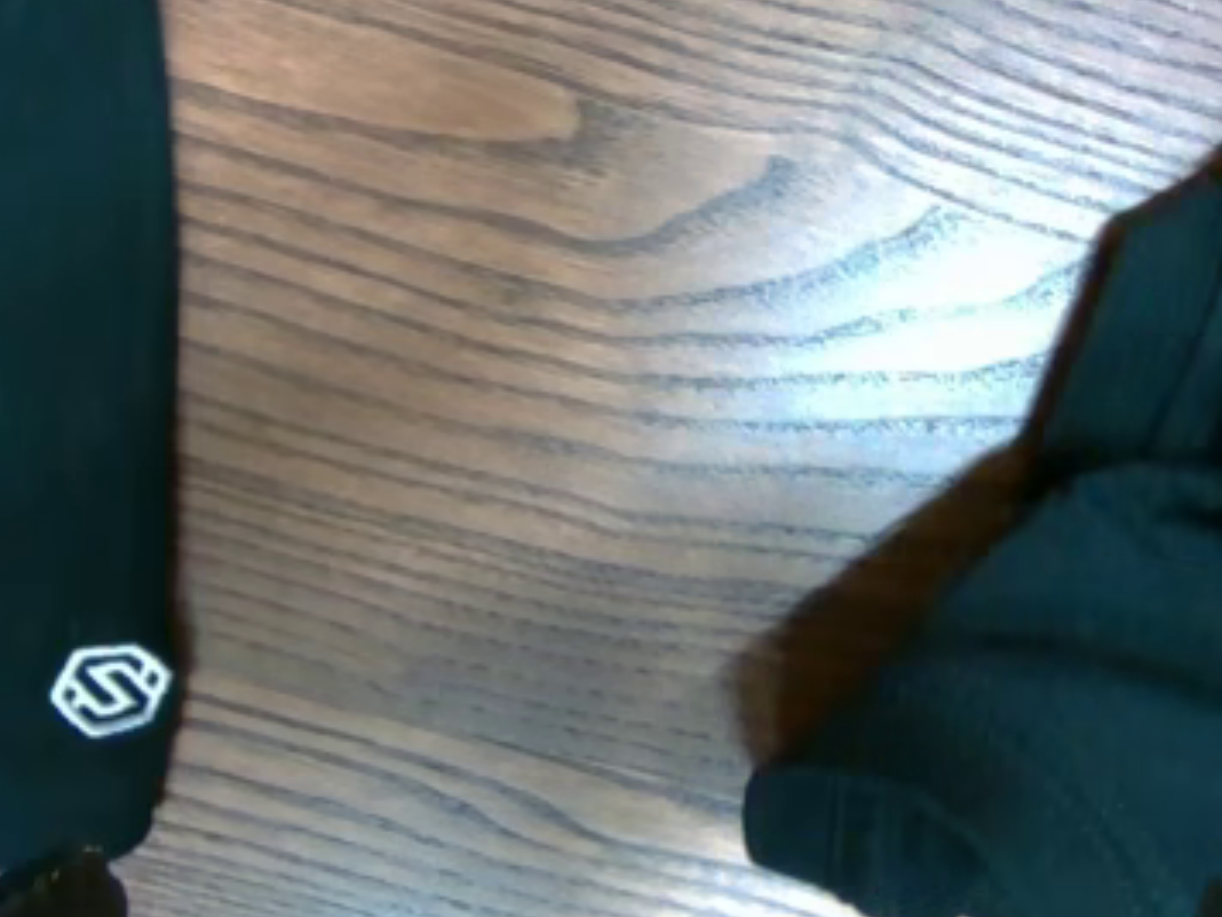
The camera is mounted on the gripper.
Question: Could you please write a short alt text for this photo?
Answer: A close view of a wood-grain surface with dark gripper parts at the left and right edges.

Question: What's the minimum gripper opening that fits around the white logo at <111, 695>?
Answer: It's about 0.7 in across.

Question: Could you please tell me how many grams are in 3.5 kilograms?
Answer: 3,500 grams

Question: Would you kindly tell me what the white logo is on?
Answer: The dark part at the left edge

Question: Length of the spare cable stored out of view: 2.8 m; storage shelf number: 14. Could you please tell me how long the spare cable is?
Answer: The spare cable is 2.8 m long.

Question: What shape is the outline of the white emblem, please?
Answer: A hexagon

